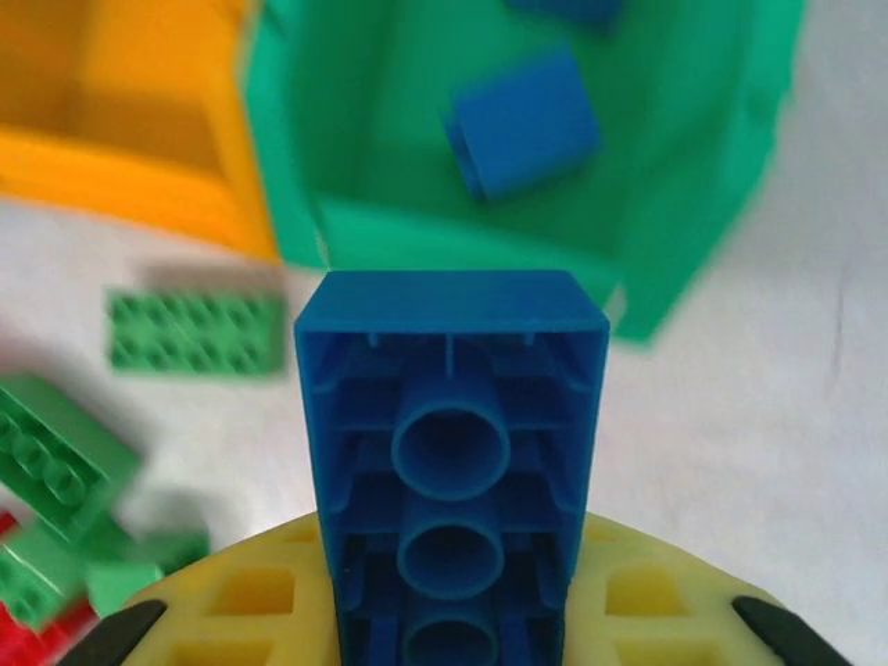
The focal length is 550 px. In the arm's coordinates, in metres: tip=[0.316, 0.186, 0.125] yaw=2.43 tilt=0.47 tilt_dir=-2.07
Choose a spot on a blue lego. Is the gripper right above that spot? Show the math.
Blue lego: pixel (451, 444)
Spot straight below the gripper: (446, 540)
Error right in the image ≈ 0.004 m
Error up in the image ≈ 0.022 m
Image right, in the arm's axes = (cos(yaw), sin(yaw)) = (cos(2.43), sin(2.43)) = (-0.757, 0.653)
Image up, in the arm's axes = (-sin(yaw), cos(yaw)) = (-0.653, -0.757)
Move = error right × image right + error up × image up = 0.004 × (-0.757, 0.653) + 0.022 × (-0.653, -0.757) = (-0.017, -0.014) m
Goal = tip + move = (0.316, 0.186) + (-0.017, -0.014) = (0.299, 0.172) m
Length of the move = √((-0.017)² + (-0.014)²) = 0.022 m
Lined up (within 0.02 m)? 0.022 ≥ 0.02, so no
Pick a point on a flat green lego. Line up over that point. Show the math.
Flat green lego: pixel (194, 333)
Spot straight below the gripper: (446, 540)
Error right in the image ≈ -0.101 m
Error up in the image ≈ 0.037 m
Image right, in the arm's axes = (cos(yaw), sin(yaw)) = (cos(2.43), sin(2.43)) = (-0.757, 0.653)
Image up, in the arm's axes = (-sin(yaw), cos(yaw)) = (-0.653, -0.757)
Move = error right × image right + error up × image up = -0.101 × (-0.757, 0.653) + 0.037 × (-0.653, -0.757) = (0.052, -0.094) m
Goal = tip + move = (0.316, 0.186) + (0.052, -0.094) = (0.368, 0.092) m
Length of the move = √(0.052² + (-0.094)²) = 0.107 m
Lined up to begin with (within 0.02 m)? 0.107 ≥ 0.02, so no
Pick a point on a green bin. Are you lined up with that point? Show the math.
Green bin: pixel (361, 167)
Spot straight below the gripper: (446, 540)
Error right in the image ≈ -0.040 m
Error up in the image ≈ 0.097 m
Image right, in the arm's axes = (cos(yaw), sin(yaw)) = (cos(2.43), sin(2.43)) = (-0.757, 0.653)
Image up, in the arm's axes = (-sin(yaw), cos(yaw)) = (-0.653, -0.757)
Move = error right × image right + error up × image up = -0.040 × (-0.757, 0.653) + 0.097 × (-0.653, -0.757) = (-0.033, -0.100) m
Goal = tip + move = (0.316, 0.186) + (-0.033, -0.100) = (0.283, 0.086) m
Length of the move = √((-0.033)² + (-0.100)²) = 0.105 m
Lined up (within 0.02 m)? 0.105 ≥ 0.02, so no
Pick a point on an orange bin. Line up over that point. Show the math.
Orange bin: pixel (125, 125)
Spot straight below the gripper: (446, 540)
Error right in the image ≈ -0.136 m
Error up in the image ≈ 0.119 m
Image right, in the arm's axes = (cos(yaw), sin(yaw)) = (cos(2.43), sin(2.43)) = (-0.757, 0.653)
Image up, in the arm's axes = (-sin(yaw), cos(yaw)) = (-0.653, -0.757)
Move = error right × image right + error up × image up = -0.136 × (-0.757, 0.653) + 0.119 × (-0.653, -0.757) = (0.025, -0.179) m
Goal = tip + move = (0.316, 0.186) + (0.025, -0.179) = (0.341, 0.007) m
Length of the move = √(0.025² + (-0.179)²) = 0.181 m
Lined up to begin with (within 0.02 m)? 0.181 ≥ 0.02, so no
